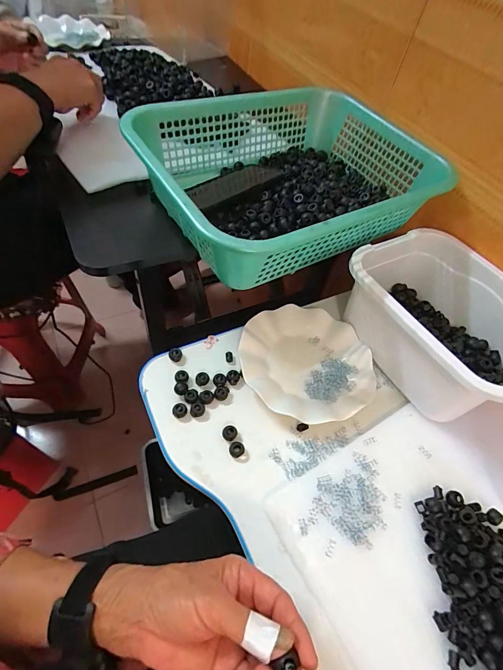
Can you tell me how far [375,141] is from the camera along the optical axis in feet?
1.778

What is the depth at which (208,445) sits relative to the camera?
1.307 feet

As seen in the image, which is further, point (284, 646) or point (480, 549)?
point (480, 549)

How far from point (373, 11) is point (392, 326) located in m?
0.976

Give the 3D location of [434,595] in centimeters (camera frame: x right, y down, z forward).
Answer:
(18.1, 25.8, 33.2)

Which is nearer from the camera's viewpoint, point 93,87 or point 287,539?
point 287,539

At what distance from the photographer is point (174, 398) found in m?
0.420

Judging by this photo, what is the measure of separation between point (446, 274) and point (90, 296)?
1224mm

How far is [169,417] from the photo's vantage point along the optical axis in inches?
16.04

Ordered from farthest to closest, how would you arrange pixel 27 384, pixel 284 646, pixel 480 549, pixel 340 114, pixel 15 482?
pixel 27 384, pixel 15 482, pixel 340 114, pixel 480 549, pixel 284 646

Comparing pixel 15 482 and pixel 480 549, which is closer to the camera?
pixel 480 549

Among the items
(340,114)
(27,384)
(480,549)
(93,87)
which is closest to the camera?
(480,549)

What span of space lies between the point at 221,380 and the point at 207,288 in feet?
3.311

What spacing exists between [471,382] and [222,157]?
18.54 inches

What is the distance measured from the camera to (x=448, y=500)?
1.255 ft

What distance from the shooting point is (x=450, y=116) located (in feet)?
1.502

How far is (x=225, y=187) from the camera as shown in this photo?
56.1 centimetres

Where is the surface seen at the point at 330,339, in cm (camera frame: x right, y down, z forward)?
(11.8, 0.7, 50.2)

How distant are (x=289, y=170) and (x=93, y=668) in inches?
24.59

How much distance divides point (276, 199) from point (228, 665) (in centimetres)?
50.1

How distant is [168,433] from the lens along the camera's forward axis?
0.398 meters

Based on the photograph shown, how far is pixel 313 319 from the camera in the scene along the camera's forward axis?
1.695 feet

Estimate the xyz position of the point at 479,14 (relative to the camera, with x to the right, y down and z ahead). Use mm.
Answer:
(289, -405, 424)
